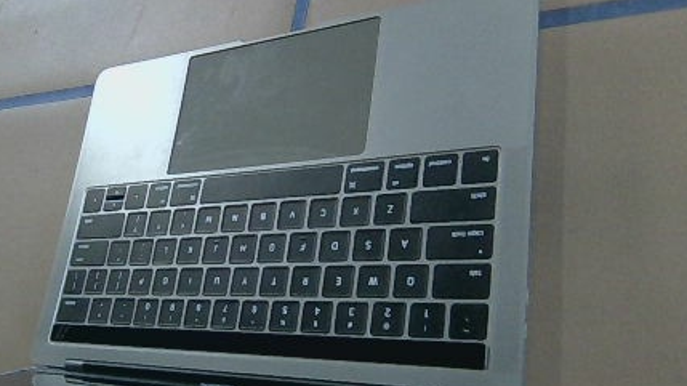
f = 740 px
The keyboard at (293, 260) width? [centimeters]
10.2
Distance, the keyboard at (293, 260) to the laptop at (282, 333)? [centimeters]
3.9
